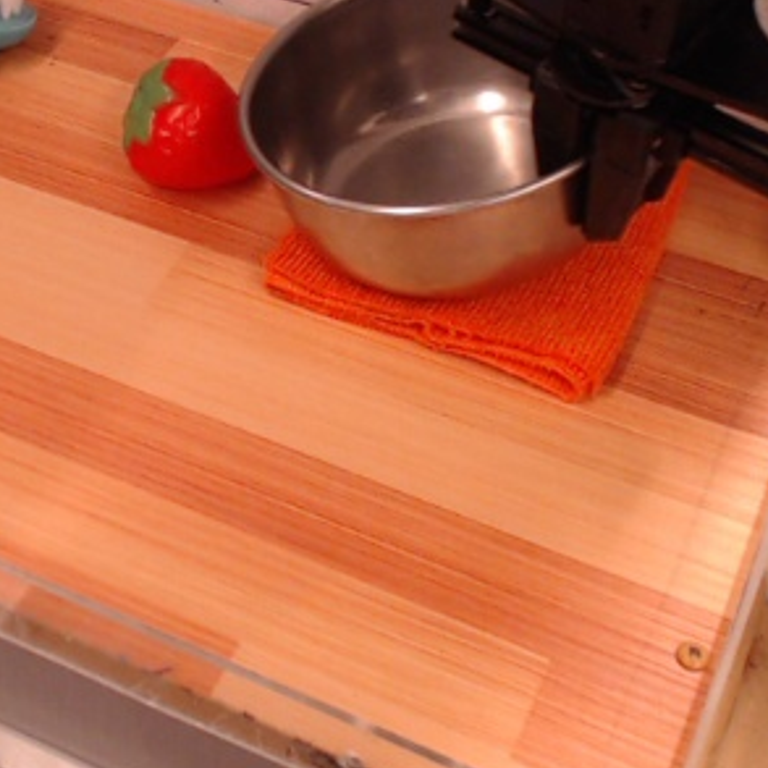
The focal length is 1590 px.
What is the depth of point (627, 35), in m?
0.38
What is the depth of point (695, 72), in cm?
37.9
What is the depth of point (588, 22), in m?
0.39
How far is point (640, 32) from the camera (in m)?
0.38
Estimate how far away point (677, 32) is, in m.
0.38
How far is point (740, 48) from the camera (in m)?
0.38
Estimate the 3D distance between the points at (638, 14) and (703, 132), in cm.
3.8
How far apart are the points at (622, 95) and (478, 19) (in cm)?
4.5
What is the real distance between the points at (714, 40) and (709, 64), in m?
0.009
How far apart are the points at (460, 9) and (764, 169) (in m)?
0.09
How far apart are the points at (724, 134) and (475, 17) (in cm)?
7.4
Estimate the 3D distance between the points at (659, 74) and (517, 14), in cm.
5.3
